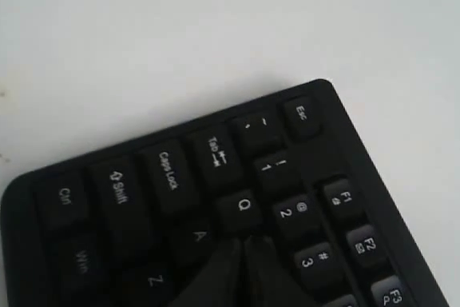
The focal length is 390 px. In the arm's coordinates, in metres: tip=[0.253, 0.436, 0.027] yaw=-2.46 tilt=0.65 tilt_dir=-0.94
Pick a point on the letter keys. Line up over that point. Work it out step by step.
Letter keys: at (244, 204)
Where the gripper would land: (233, 288)
Gap right in the picture ≈ 0.002 m
Gap up in the picture ≈ 0.029 m
Picture right, in the arm's axes = (cos(yaw), sin(yaw)) = (cos(-2.46), sin(-2.46)) = (-0.777, -0.630)
Picture up, in the arm's axes = (-sin(yaw), cos(yaw)) = (0.630, -0.777)
Move = gap right × picture right + gap up × picture up = 0.002 × (-0.777, -0.630) + 0.029 × (0.630, -0.777) = (0.017, -0.024) m
Goal = tip + move = (0.253, 0.436) + (0.017, -0.024) = (0.270, 0.412) m
Length of the move = √(0.017² + (-0.024)²) = 0.029 m
Lined up before moving (within 0.02 m)? 0.029 ≥ 0.02, so no
